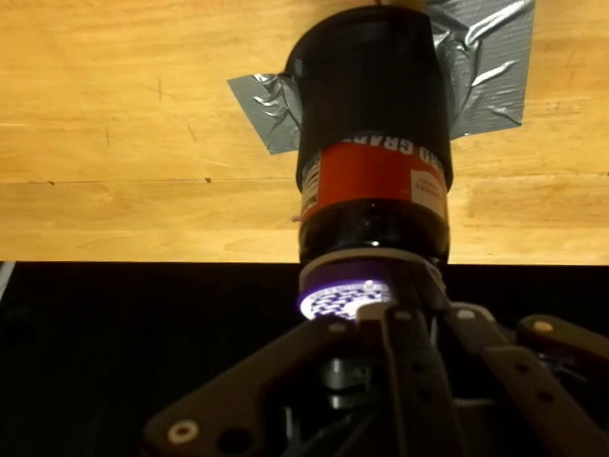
The black holder located at (371, 89) and the thin tan elastic located at (351, 254) are 3.3 inches apart.
Measured in 3D, the distance from pixel (605, 340) to pixel (51, 259) is 22.6 inches.
The estimated depth of the black holder located at (371, 89) from the camera is 8.6 inches.
In camera coordinates, pixel (605, 169) has a depth of 12.5 inches.
The depth at pixel (490, 120) is 11.2 inches.
